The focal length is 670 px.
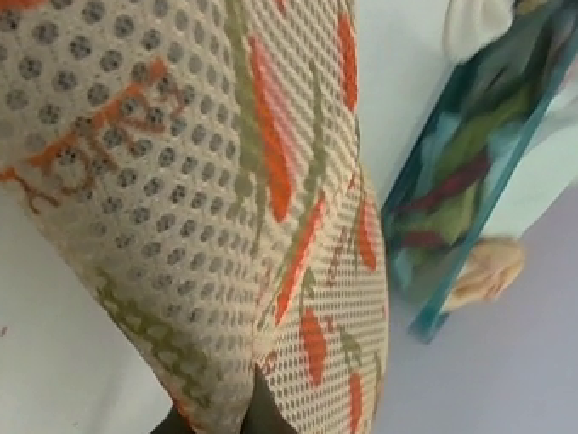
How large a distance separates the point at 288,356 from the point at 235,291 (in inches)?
2.94

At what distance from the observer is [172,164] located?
0.085 m

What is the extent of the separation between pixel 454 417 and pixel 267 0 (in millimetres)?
698

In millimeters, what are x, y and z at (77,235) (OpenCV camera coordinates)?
(-26, 2, 81)

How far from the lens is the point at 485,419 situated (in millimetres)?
743

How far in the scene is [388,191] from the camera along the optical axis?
23.73 inches

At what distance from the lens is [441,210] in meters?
0.595

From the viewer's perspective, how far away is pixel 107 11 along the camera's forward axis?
0.075 meters

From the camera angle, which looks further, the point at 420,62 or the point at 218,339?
the point at 420,62

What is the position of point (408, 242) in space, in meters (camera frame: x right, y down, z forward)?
(0.109, 0.025, 0.625)

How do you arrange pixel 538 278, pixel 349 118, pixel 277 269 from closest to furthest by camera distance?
pixel 277 269, pixel 349 118, pixel 538 278

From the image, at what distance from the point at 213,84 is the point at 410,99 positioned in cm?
45.8

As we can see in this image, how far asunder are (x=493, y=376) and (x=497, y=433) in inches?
2.44

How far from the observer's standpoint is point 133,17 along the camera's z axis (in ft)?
0.252

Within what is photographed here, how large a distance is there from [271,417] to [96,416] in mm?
195

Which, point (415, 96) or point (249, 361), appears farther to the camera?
point (415, 96)

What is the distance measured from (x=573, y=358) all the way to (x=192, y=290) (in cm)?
73.8

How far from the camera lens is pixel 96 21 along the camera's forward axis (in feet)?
0.244

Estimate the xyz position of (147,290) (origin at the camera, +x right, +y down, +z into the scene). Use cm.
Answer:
(-1.9, 1.0, 8.6)

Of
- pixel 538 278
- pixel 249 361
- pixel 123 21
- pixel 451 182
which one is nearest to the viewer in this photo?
pixel 123 21

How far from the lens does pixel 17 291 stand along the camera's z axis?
196 mm

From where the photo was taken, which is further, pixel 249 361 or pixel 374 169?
pixel 374 169

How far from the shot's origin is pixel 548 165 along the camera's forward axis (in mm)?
620
